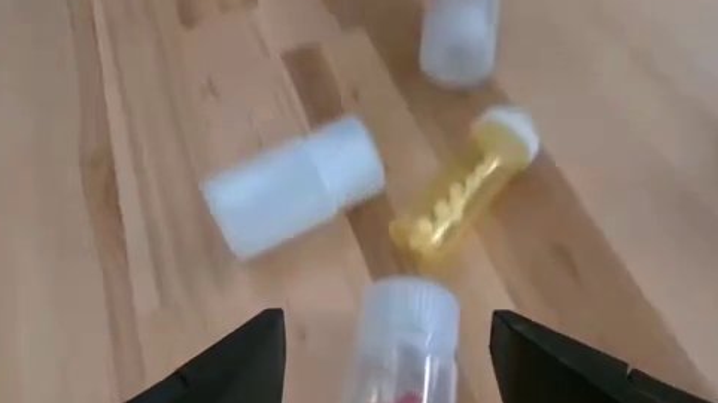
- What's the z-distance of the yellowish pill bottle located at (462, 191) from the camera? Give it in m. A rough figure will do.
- About 0.18 meters from the camera.
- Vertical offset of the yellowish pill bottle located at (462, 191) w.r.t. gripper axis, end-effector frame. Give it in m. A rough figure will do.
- About 0.01 meters up.
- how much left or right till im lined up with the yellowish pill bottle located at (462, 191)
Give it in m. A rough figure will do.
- About 0.03 meters right, I think.
